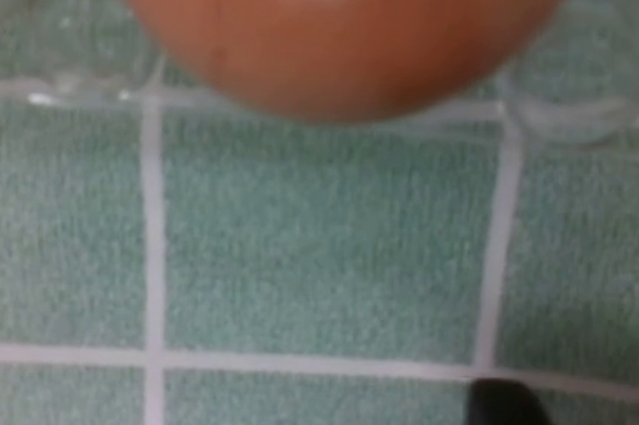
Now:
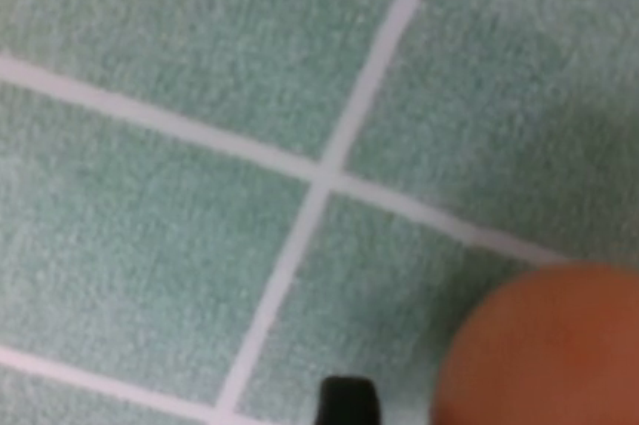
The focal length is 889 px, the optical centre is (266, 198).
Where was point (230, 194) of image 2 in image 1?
[403, 411]
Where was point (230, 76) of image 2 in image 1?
[373, 320]
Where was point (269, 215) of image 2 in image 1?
[441, 419]
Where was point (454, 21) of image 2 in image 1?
[547, 229]
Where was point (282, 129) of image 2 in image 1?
[429, 349]
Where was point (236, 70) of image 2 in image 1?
[376, 314]
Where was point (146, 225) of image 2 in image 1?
out of view
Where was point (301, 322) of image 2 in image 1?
out of view
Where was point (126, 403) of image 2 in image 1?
out of view
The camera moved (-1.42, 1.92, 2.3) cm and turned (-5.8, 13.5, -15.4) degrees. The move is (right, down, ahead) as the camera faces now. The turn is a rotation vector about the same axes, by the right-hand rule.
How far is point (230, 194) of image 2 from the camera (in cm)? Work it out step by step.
Same point in image 1: (403, 411)
Lens distortion: small
With the camera's turn undone = (403, 411) rotated by (5.8, -13.5, 15.4) degrees = (146, 318)
Shift in y = 318 − 194 = 124 px
Pixels from centre = 318 − 198 = 120 px
Depth = (focal length × move down − pixels from centre × move ahead) / shift = (889 × 1.92 − 120 × 2.3) / 124 = (1706.88 − 276) / 124 = 1430.88 / 124 = 11.5 cm
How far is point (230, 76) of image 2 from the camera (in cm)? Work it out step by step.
Same point in image 1: (373, 320)
Lens distortion: small
With the camera's turn undone = (373, 320) rotated by (5.8, -13.5, 15.4) degrees = (141, 226)
Shift in y = 226 − 76 = 150 px
Pixels from centre = 226 − 198 = 28 px
Depth = (focal length × move down − pixels from centre × move ahead) / shift = (889 × 1.92 − 28 × 2.3) / 150 = (1706.88 − 64.4) / 150 = 1642.48 / 150 = 10.9 cm
